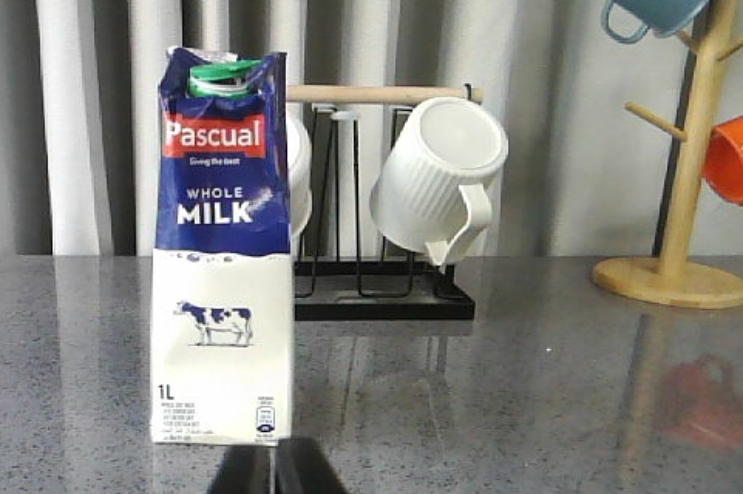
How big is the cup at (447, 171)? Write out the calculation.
Real size ~ 11.7 cm
Endpoints: (407, 248), (480, 109)
Size in pixels = sqrt((480 - 407)**2 + (248 - 109)**2) = 157 px
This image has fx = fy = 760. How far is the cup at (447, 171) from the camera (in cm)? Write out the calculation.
Depth = focal length * real size / size in pixels = 760 * 11.7 / 157 = 56.6 cm
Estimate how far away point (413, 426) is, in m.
0.433
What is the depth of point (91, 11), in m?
0.700
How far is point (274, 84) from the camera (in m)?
0.356
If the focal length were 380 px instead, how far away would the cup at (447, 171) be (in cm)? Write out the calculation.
Depth = focal length * real size / size in pixels = 380 * 11.7 / 157 = 28.3 cm
